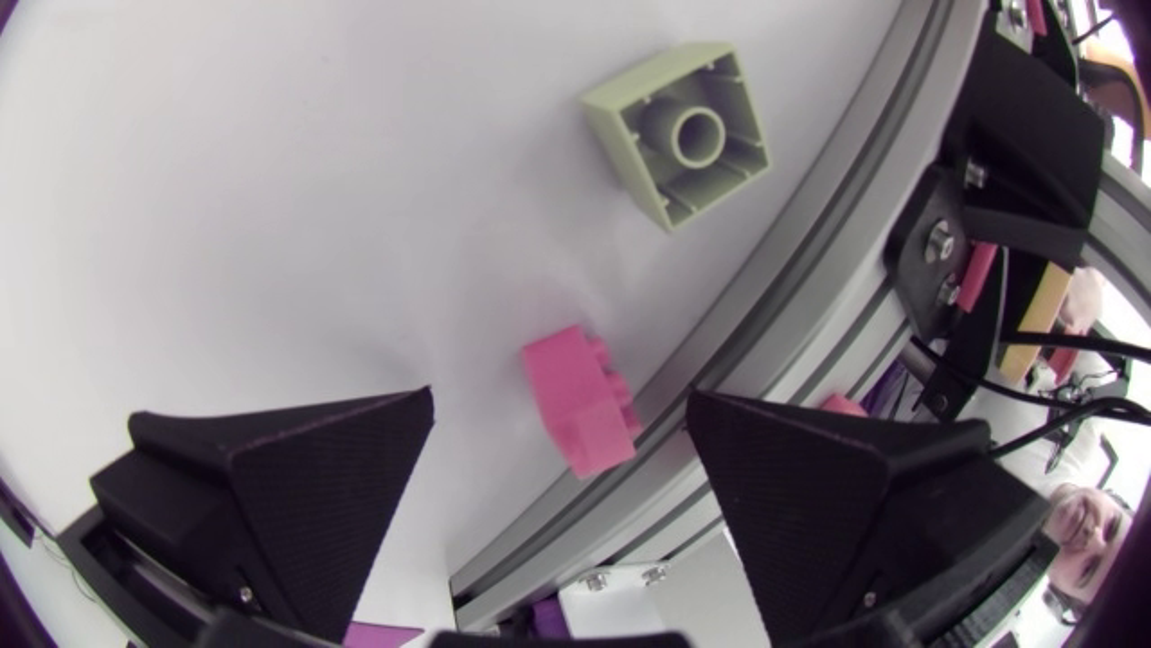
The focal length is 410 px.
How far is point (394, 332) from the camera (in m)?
0.107
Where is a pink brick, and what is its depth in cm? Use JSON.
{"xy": [579, 400], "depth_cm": 9.9}
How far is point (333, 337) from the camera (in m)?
0.102
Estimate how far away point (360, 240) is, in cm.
9.1
